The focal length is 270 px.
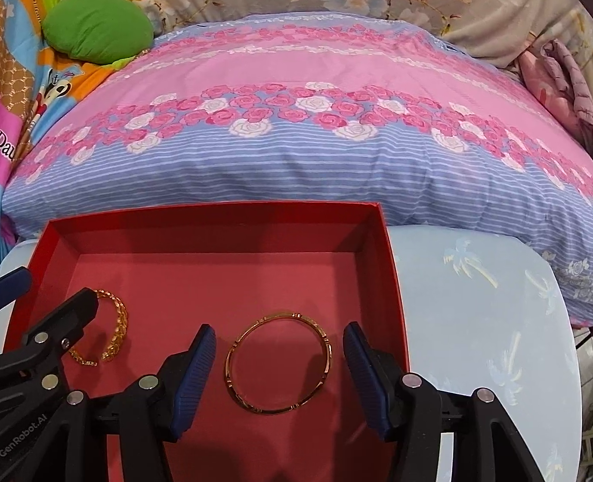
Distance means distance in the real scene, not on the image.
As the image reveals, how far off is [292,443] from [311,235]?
122 millimetres

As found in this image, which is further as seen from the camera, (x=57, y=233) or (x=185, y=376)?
(x=57, y=233)

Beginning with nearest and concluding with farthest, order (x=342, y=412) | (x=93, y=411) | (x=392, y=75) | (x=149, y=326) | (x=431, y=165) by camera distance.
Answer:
(x=93, y=411)
(x=342, y=412)
(x=149, y=326)
(x=431, y=165)
(x=392, y=75)

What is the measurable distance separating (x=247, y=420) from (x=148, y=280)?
0.385 ft

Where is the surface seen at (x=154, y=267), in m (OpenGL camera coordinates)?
(-0.103, -0.018, -0.174)

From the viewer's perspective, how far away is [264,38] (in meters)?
0.469

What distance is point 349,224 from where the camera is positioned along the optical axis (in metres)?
0.156

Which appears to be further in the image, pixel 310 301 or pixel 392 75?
pixel 392 75

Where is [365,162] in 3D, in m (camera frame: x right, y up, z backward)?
(0.054, 0.062, -0.200)

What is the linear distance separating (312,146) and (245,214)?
9.1 cm

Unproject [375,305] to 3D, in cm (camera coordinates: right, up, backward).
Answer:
(4.3, -3.4, -13.7)

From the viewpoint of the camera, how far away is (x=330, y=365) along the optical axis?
0.449 ft

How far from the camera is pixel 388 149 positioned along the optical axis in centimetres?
20.2

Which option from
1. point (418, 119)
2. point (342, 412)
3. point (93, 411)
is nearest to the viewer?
point (93, 411)

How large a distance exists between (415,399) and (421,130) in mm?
244

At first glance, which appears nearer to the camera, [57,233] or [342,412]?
[342,412]

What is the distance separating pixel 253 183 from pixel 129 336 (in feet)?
0.481

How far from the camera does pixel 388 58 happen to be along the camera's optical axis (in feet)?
1.298

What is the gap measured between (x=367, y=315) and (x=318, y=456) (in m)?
0.087

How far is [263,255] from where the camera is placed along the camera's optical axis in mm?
179

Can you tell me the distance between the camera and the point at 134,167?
0.201 m

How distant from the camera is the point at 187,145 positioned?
209 millimetres

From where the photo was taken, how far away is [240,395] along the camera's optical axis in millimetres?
127
